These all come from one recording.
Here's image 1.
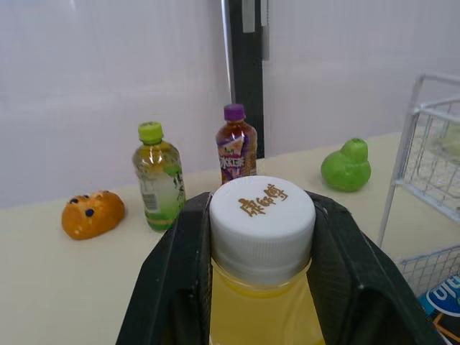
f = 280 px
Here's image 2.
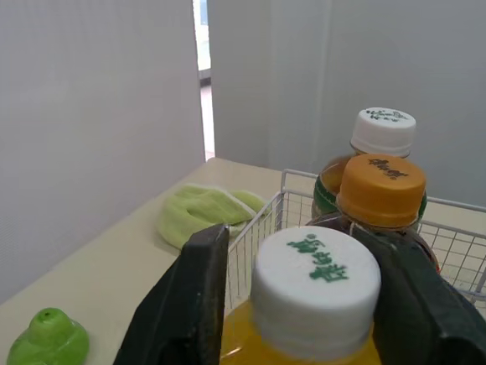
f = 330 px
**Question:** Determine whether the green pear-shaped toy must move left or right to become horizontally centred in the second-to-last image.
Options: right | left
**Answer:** left

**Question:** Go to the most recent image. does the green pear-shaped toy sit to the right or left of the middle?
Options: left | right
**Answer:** left

